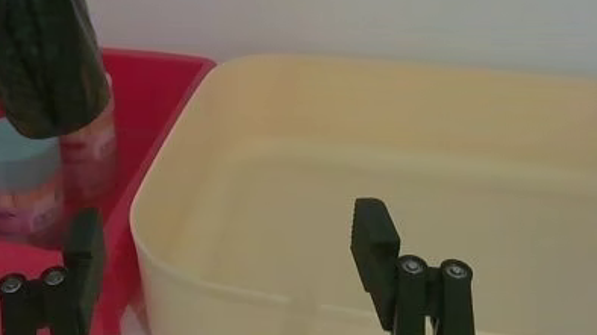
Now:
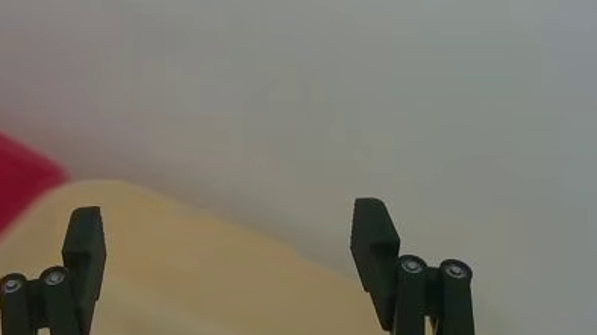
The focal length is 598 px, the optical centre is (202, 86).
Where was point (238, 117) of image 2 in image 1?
out of view
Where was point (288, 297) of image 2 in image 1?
[472, 102]
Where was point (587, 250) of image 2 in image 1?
out of view
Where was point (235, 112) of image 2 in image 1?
out of view
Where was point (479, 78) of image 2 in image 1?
out of view
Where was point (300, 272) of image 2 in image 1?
[475, 76]
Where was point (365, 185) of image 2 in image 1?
out of view
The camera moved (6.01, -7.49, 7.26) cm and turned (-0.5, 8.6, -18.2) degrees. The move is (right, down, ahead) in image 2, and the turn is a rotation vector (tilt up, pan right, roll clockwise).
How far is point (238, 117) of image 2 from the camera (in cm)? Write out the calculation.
Same point in image 1: out of view, so can't triangulate
Depth ≈ 40.7 cm
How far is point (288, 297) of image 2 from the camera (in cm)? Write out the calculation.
Same point in image 1: (472, 102)
Lens distortion: small
Without the rotation = (472, 102) rotated by (0.5, -8.6, 18.2) degrees = (355, 162)
Shift in y = 162 - 297 = -135 px
Pixels from centre = 162 - 86 = 76 px
Depth = (focal length * move down - pixels from centre * move ahead) / shift = (598 * (-7.49) - 76 * 7.26) / (-135) = (-4479.02 - 551.76) / (-135) = -5030.78 / (-135) = 37.3 cm
